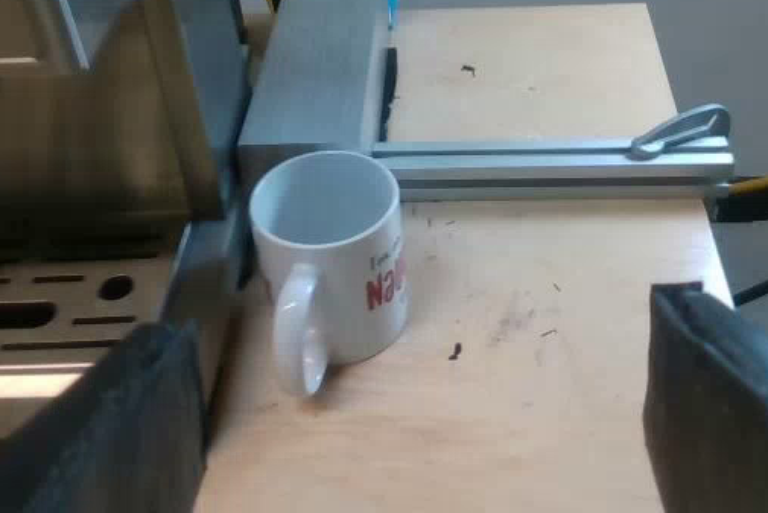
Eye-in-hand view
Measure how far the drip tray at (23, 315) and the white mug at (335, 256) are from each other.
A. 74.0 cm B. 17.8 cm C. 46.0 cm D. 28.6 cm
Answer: B
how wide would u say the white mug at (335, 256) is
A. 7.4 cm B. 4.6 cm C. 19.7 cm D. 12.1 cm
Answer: A
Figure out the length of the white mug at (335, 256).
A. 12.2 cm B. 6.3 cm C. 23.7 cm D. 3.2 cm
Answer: A
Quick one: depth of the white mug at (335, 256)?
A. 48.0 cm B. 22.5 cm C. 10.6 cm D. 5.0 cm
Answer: A
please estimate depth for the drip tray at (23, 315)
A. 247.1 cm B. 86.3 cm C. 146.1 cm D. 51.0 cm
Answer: D
